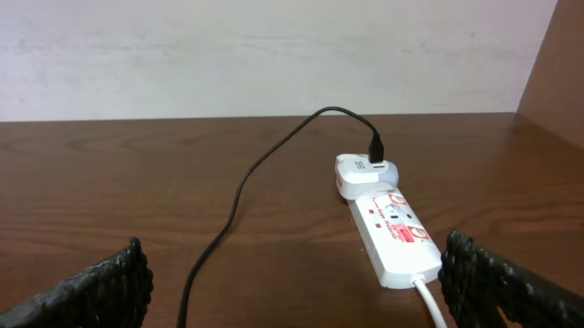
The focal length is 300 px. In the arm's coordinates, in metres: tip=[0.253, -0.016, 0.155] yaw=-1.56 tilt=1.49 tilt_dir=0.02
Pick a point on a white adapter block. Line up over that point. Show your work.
White adapter block: pixel (402, 250)
Where the gripper would land: below the picture
Offset right in the picture ≈ 0.103 m
Offset up in the picture ≈ 0.135 m
Picture right, in the arm's axes = (cos(yaw), sin(yaw)) = (cos(-1.56), sin(-1.56)) = (0.011, -1.000)
Picture up, in the arm's axes = (-sin(yaw), cos(yaw)) = (1.000, 0.011)
Move = offset right * picture right + offset up * picture up = 0.103 * (0.011, -1.000) + 0.135 * (1.000, 0.011) = (0.136, -0.102) m
New position = tip + move = (0.253, -0.016) + (0.136, -0.102) = (0.389, -0.118) m
Distance to move = sqrt(0.136^2 + (-0.102)^2) = 0.170 m
Lined up before the move (within 0.02 m)? 0.170 >= 0.02, so no
